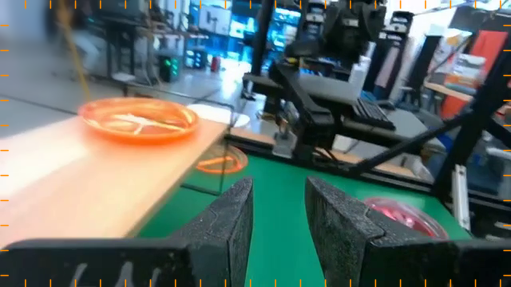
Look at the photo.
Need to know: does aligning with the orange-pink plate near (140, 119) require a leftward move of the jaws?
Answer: yes
